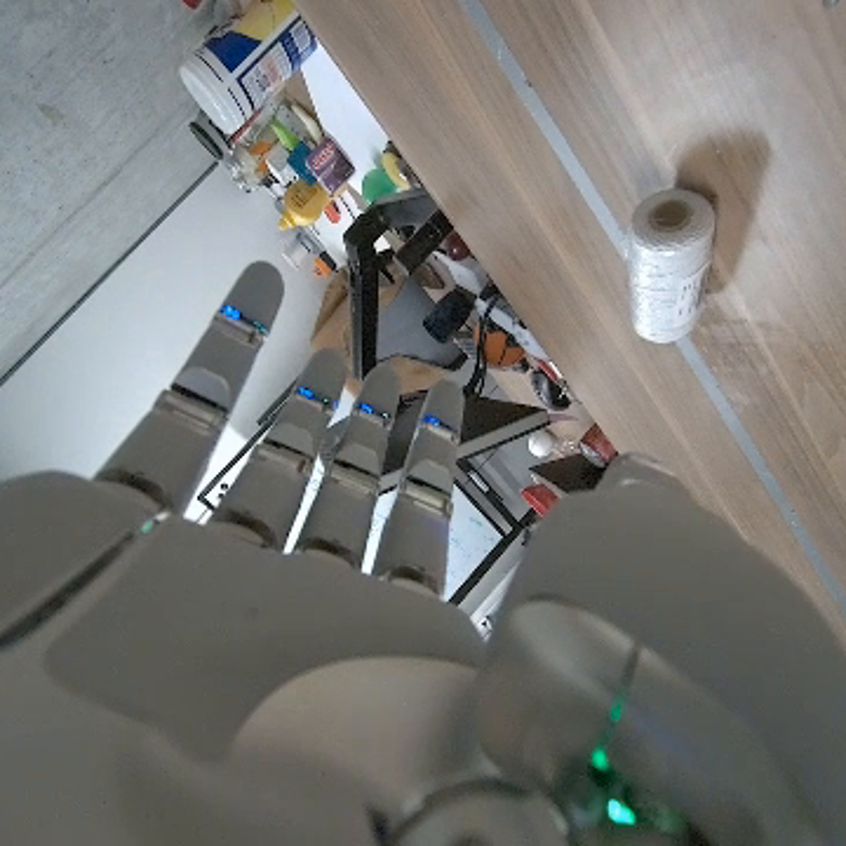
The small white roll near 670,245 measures 4.8 centimeters across.
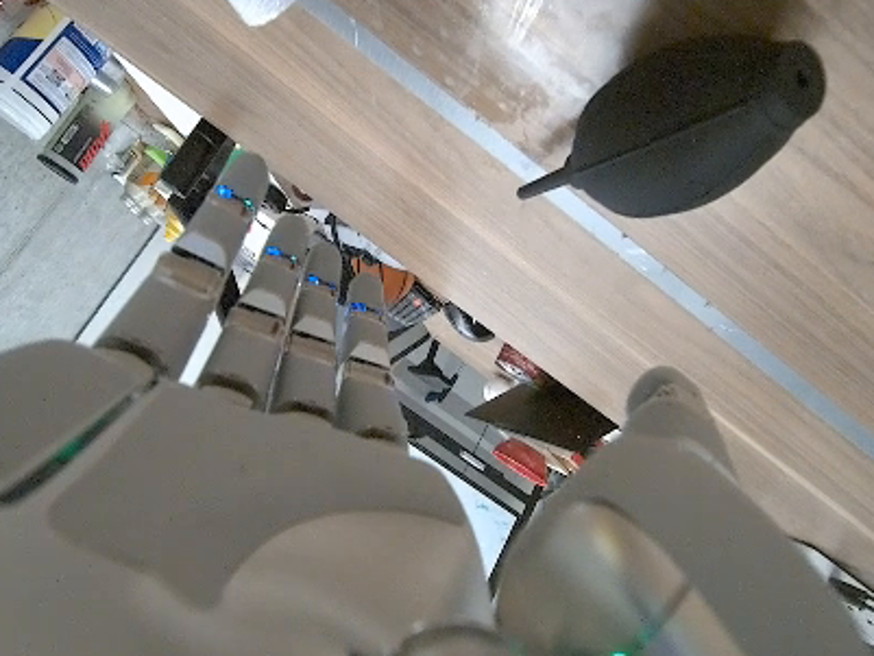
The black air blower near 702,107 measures 4.7 centimeters across.
